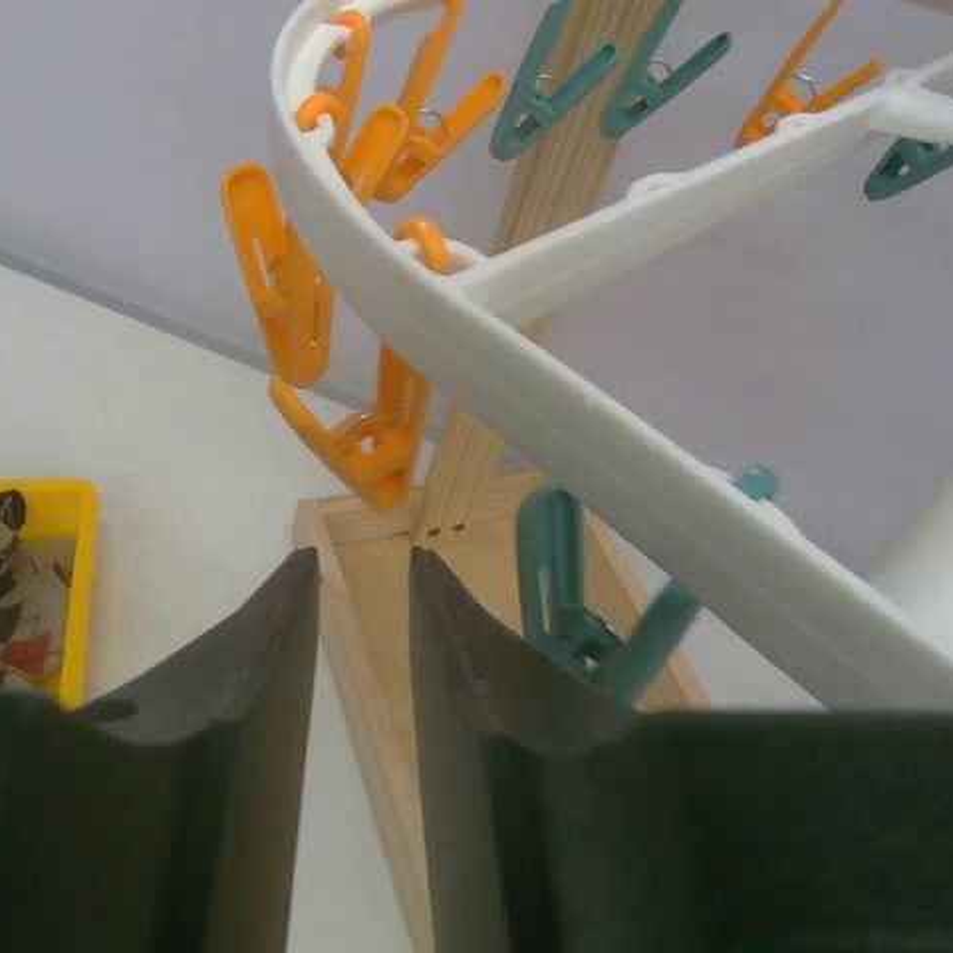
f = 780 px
Relative to my fingertips, how far to the side is the clip near x=531, y=110? [centimetres] A rough figure will do.
Answer: right: 7 centimeters
Tell me the along-axis distance from the gripper's tips to the clip near x=531, y=110. [centimetres] A rough figure will do.
Answer: 23 centimeters
